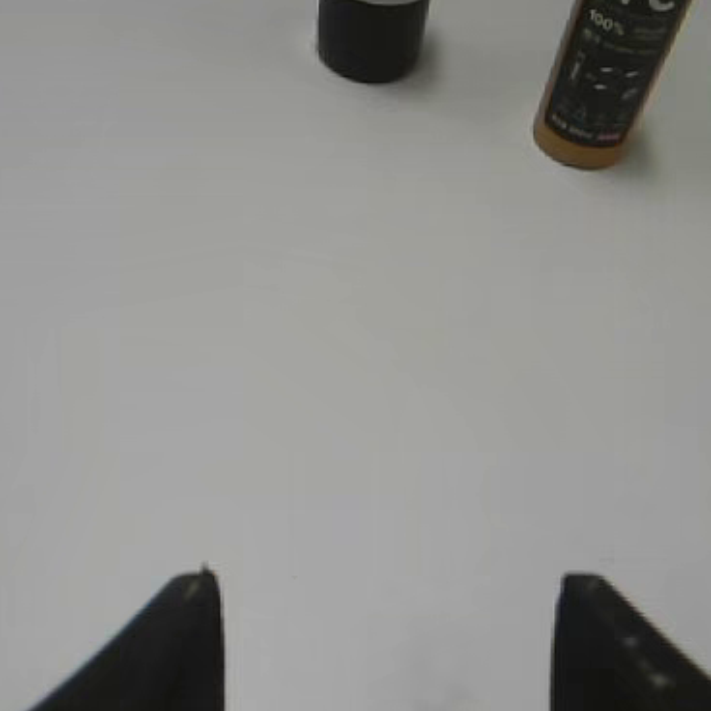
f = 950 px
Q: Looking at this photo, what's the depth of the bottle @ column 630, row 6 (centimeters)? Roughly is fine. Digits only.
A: 44
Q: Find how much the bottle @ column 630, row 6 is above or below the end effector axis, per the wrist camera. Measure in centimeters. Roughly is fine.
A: up: 9
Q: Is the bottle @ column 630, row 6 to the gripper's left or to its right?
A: right
